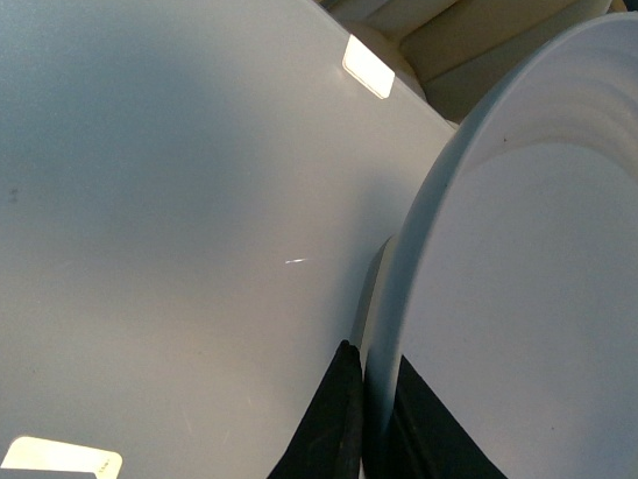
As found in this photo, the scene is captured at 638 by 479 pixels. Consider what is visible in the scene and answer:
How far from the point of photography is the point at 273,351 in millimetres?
431

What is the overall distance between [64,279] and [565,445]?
1.082 ft

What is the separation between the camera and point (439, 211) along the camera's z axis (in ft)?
0.281

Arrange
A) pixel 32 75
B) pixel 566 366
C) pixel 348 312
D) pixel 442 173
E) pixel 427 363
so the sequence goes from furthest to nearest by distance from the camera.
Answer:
pixel 348 312 → pixel 32 75 → pixel 566 366 → pixel 427 363 → pixel 442 173

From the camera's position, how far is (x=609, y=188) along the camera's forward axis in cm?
16.2

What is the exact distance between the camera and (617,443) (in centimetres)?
16.8

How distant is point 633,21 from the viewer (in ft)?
0.404

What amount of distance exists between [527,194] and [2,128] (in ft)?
1.158

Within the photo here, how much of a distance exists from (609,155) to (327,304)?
0.346 m

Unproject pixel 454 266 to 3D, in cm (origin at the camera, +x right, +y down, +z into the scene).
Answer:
(3.6, 0.7, 12.4)

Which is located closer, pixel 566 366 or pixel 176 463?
pixel 566 366

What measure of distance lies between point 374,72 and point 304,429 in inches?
22.50

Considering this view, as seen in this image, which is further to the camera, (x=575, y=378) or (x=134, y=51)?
(x=134, y=51)

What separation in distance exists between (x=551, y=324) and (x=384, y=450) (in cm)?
9.4

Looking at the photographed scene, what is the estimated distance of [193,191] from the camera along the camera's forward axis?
16.23 inches

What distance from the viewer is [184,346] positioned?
382mm

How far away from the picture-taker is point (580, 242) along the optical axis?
15.4cm

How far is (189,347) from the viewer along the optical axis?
384 millimetres

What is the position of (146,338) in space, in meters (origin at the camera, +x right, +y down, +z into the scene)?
(-0.137, 0.078, 0.365)

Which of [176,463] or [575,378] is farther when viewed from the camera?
[176,463]

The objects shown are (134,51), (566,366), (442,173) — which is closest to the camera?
(442,173)

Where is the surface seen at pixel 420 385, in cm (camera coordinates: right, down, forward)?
(1.8, 2.6, 8.1)

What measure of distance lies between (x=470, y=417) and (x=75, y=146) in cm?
34.9
